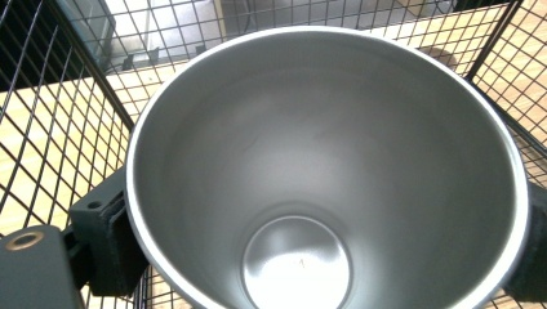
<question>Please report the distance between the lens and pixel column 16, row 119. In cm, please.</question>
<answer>28.5 centimeters</answer>
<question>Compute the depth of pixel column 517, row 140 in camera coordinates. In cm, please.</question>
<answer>23.3 centimeters</answer>
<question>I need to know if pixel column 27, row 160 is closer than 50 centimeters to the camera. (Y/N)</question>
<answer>Y</answer>
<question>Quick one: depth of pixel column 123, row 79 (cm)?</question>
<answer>31.9 centimeters</answer>
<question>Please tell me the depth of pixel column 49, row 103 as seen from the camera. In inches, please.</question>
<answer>11.8 inches</answer>
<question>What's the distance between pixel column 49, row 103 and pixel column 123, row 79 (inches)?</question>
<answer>3.1 inches</answer>
